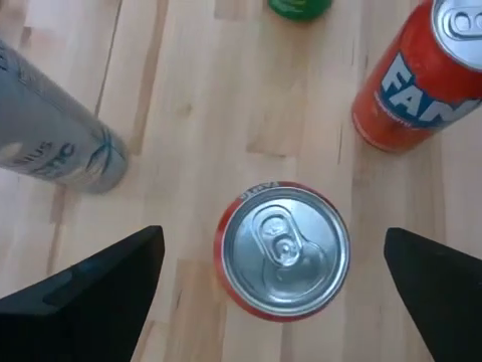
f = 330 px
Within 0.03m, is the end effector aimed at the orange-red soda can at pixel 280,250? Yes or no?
yes
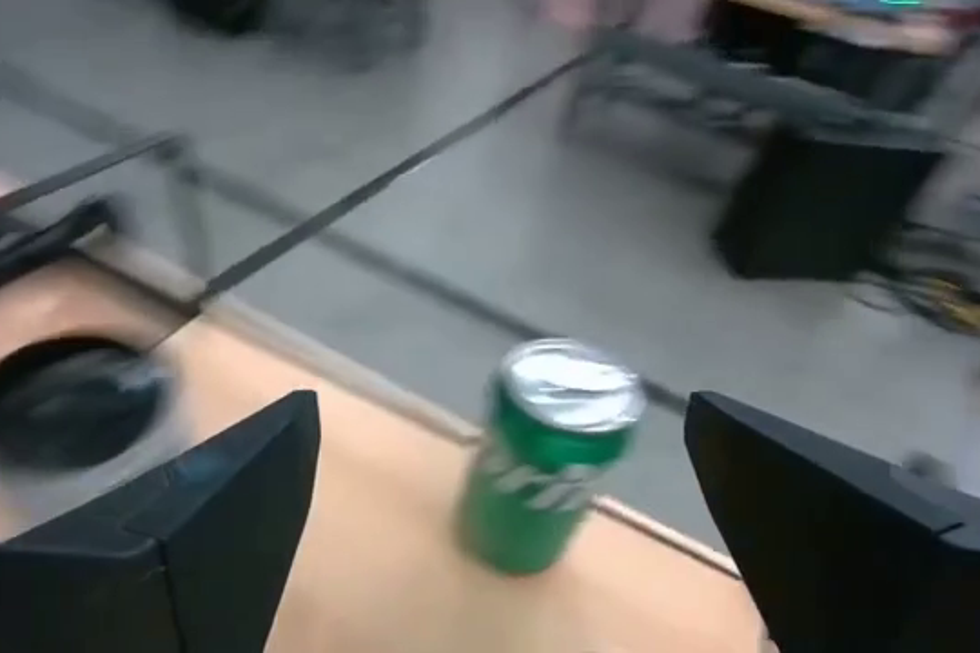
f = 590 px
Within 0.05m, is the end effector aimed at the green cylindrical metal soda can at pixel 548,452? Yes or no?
no
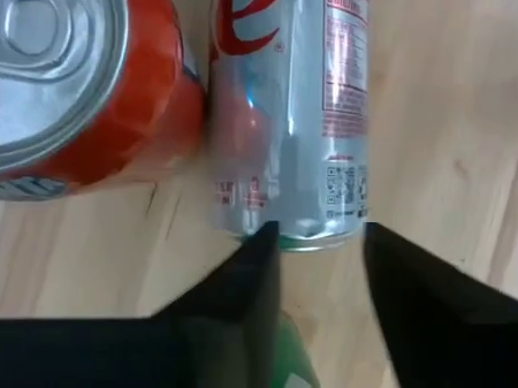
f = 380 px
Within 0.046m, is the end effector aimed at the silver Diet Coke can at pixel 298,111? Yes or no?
yes
